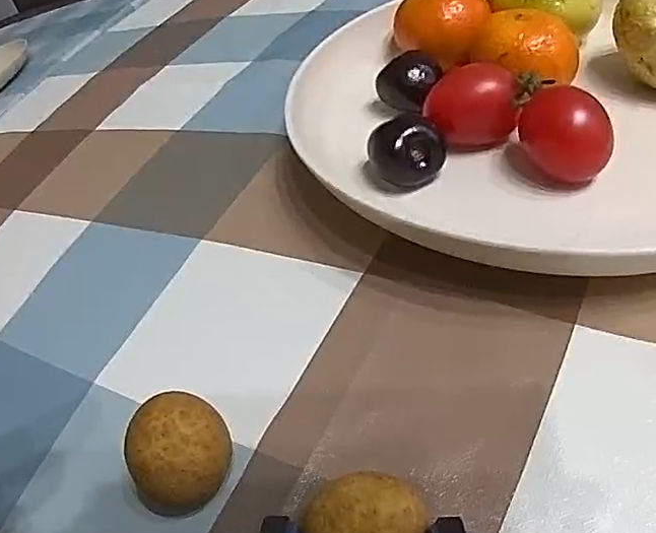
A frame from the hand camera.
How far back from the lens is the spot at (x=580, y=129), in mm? It's 189 mm away.
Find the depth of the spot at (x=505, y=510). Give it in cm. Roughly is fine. That's 14 cm.
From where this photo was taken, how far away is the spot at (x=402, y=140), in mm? The depth is 212 mm.
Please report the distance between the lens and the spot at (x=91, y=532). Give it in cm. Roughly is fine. I'd estimate 16 cm.
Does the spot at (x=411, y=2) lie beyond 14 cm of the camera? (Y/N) Y
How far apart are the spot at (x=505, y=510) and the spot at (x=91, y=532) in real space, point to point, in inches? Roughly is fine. Estimated: 5 in.
